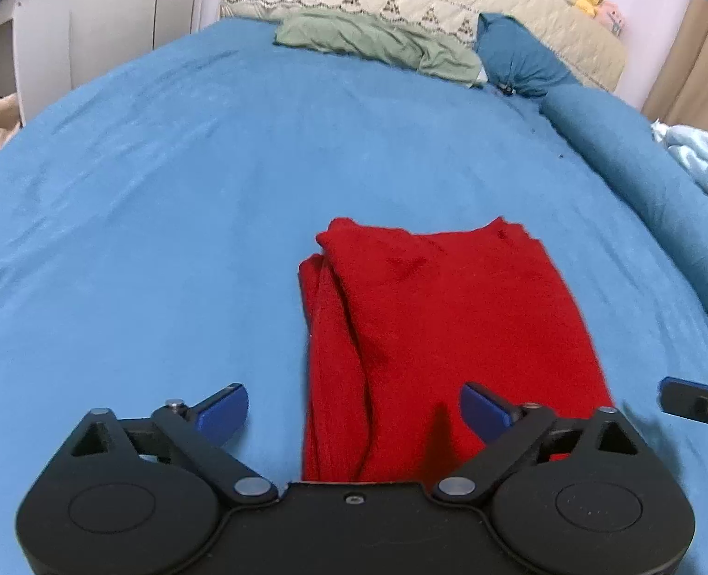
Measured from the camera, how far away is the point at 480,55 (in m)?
1.010

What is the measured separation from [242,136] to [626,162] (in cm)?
80.0

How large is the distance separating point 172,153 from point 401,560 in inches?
15.35

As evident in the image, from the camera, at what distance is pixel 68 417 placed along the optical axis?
0.133 m

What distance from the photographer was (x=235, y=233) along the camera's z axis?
0.257 m

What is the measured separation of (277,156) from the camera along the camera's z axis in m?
0.349

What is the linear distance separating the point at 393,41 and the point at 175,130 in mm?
803

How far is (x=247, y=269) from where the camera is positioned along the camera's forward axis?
236mm

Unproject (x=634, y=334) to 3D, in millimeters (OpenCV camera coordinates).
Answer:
(332, 49, 304)

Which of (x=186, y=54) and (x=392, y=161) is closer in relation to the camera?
(x=392, y=161)

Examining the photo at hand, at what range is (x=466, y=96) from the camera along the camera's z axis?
2.597 ft

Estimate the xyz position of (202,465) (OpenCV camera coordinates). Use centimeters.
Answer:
(-3.4, 3.9, 6.4)

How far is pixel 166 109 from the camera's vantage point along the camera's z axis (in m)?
0.390

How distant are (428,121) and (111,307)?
22.15 inches

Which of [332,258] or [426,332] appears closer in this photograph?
[426,332]

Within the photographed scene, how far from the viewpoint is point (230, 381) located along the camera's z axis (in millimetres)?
179

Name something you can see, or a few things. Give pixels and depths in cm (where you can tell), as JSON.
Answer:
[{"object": "headboard", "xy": [405, 4]}, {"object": "blue bolster", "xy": [637, 171]}, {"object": "green pillow", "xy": [377, 44], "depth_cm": 83.4}]

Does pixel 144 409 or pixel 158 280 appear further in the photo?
pixel 158 280
